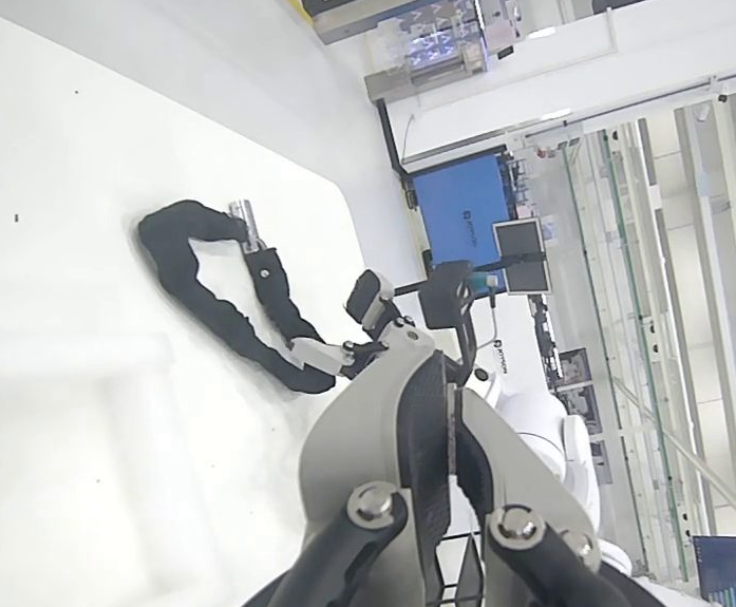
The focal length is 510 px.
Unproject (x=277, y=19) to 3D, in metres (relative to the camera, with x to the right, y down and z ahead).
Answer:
(-0.487, -1.549, 3.092)

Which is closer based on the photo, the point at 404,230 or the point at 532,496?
the point at 532,496

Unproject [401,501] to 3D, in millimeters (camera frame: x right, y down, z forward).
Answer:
(6, 36, 89)

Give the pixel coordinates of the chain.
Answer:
(226, 306)

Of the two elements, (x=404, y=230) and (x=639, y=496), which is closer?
(x=404, y=230)

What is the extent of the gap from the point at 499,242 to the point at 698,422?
3.962 meters

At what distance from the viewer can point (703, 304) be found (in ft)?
16.314

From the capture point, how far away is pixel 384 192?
14.198 feet

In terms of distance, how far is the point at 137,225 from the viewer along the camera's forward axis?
383 millimetres

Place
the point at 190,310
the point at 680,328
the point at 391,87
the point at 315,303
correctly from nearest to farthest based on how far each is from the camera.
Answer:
1. the point at 190,310
2. the point at 315,303
3. the point at 391,87
4. the point at 680,328

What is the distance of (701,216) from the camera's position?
464.0 centimetres

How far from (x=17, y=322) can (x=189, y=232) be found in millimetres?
162

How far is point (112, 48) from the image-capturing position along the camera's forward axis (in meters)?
1.728

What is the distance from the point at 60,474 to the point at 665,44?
4670 millimetres

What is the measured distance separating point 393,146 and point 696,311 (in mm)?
3574

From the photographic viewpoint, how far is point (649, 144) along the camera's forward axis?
5.109m

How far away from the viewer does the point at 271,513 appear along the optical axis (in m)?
0.427

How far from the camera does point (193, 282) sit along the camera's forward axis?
398 millimetres
